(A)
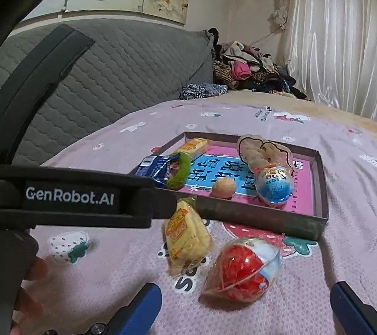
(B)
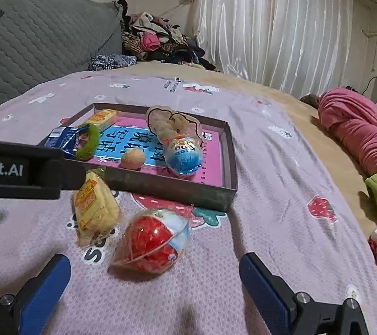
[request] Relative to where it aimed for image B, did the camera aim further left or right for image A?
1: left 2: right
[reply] 1
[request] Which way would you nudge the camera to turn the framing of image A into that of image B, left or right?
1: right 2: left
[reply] 1
